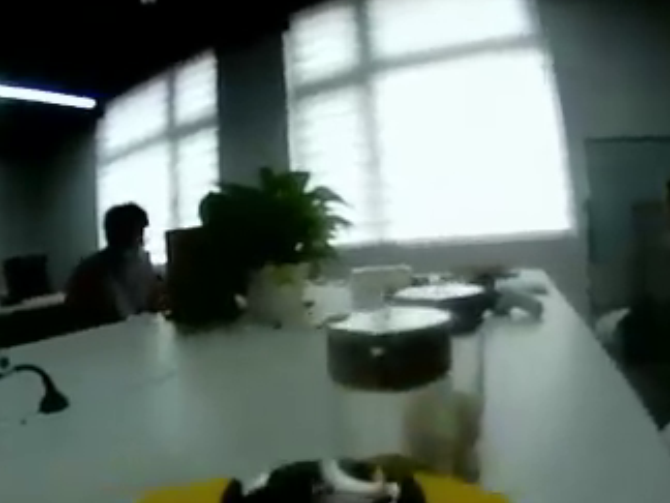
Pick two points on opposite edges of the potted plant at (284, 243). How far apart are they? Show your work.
Actual span ≈ 34.5 cm
Edge pixels: (219, 269), (346, 220)
Span in the image = √((346 - 219)² + (269 - 220)²) = 136 px
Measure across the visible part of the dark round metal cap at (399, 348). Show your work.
Actual span ≈ 5.0 cm
Edge pixels: (327, 348), (449, 348)
Span in the image = 449 - 327 = 122 px
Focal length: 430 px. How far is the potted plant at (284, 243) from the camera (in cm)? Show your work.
Distance = focal length · actual span / span in the image = 430 · 34.5 / 136 = 109.1 cm
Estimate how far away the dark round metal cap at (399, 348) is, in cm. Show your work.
Distance = focal length · actual span / span in the image = 430 · 5.0 / 122 = 17.6 cm
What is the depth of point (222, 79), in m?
3.157
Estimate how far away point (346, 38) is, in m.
2.608
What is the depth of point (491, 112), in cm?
224.4
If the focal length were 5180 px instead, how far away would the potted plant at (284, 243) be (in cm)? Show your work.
Distance = focal length · actual span / span in the image = 5180 · 34.5 / 136 = 1314.0 cm
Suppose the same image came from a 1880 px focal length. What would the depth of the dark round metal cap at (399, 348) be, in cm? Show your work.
Distance = focal length · actual span / span in the image = 1880 · 5.0 / 122 = 77.0 cm
